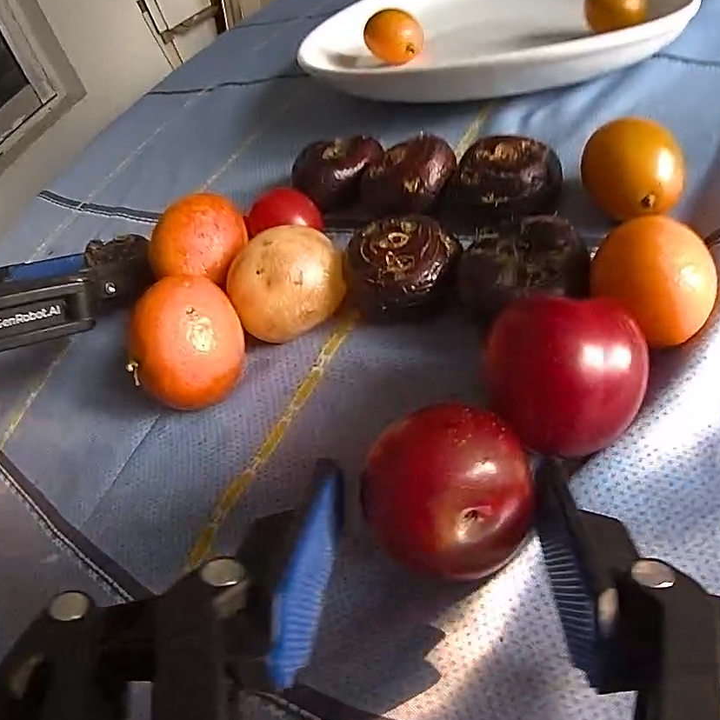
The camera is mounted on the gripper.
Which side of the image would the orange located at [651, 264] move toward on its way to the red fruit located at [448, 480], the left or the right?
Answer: left
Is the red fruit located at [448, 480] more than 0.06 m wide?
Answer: no
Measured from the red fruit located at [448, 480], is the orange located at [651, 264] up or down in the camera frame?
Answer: up
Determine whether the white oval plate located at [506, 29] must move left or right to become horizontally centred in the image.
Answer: left
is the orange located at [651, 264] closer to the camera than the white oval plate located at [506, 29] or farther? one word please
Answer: closer
